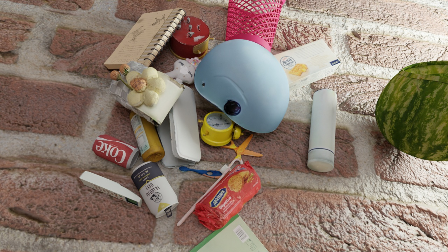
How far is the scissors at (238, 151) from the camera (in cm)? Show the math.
Edge pixels: (220, 172), (261, 154)
Physical size across the view ≈ 11.4 cm
Size in the image = √((261 − 220)² + (172 − 154)²) = 45 px
Focal length ≈ 320 px
Depth = focal length × physical size ÷ size in the image = 320 × 11.4 ÷ 45 = 81.1 cm
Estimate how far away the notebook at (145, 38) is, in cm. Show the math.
Edge pixels: (104, 64), (184, 11)
Physical size across the view ≈ 26.3 cm
Size in the image = √((184 − 104)² + (64 − 11)²) = 96 px
Depth = focal length × physical size ÷ size in the image = 320 × 26.3 ÷ 96 = 87.7 cm
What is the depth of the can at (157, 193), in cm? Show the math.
Edge pixels: (140, 164), (171, 216)
Physical size across the view ≈ 13.4 cm
Size in the image = √((171 − 140)² + (216 − 164)²) = 61 px
Depth = focal length × physical size ÷ size in the image = 320 × 13.4 ÷ 61 = 70.3 cm
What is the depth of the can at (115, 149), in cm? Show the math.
Edge pixels: (94, 141), (136, 159)
Physical size across the view ≈ 10.7 cm
Size in the image = √((136 − 94)² + (159 − 141)²) = 46 px
Depth = focal length × physical size ÷ size in the image = 320 × 10.7 ÷ 46 = 74.4 cm
